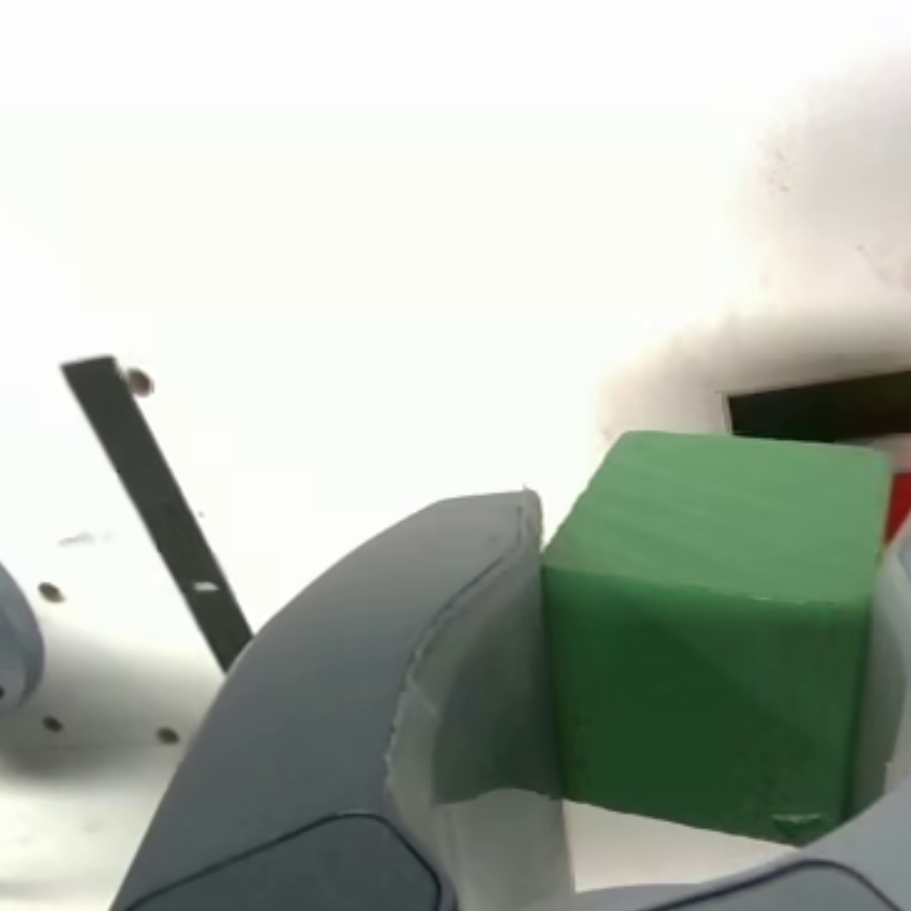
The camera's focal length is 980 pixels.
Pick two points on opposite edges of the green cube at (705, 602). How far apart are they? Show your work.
Physical size ≈ 5.3 cm
Edge pixels: (678, 820), (727, 435)
Size in pixels = sqrt((727 - 678)^2 + (820 - 435)^2) = 388 px
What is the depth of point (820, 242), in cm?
22.8
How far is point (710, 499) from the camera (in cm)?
12.4
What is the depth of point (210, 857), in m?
0.073
